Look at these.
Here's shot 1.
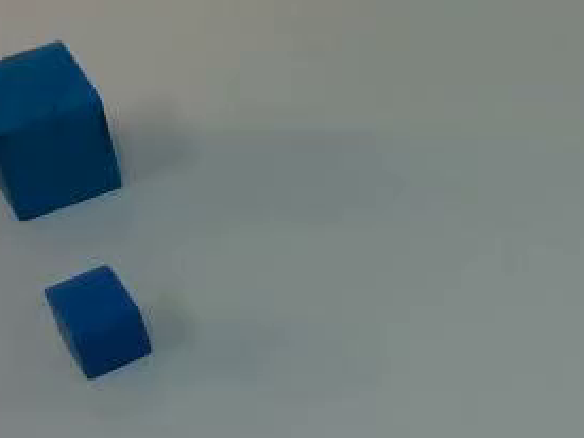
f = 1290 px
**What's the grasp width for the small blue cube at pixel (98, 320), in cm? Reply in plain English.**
I'd estimate 3cm.

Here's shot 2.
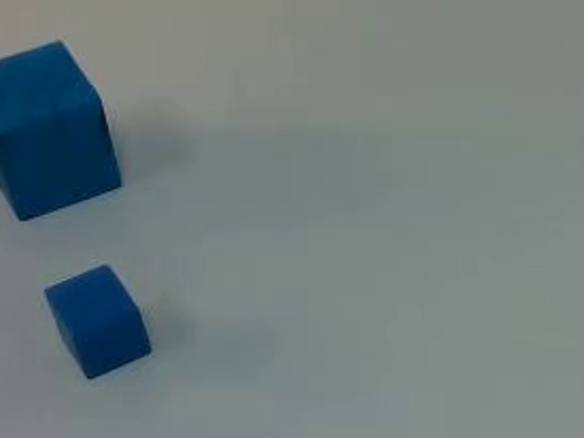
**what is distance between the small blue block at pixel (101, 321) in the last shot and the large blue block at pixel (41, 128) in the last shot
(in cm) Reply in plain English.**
My estimate is 10cm.

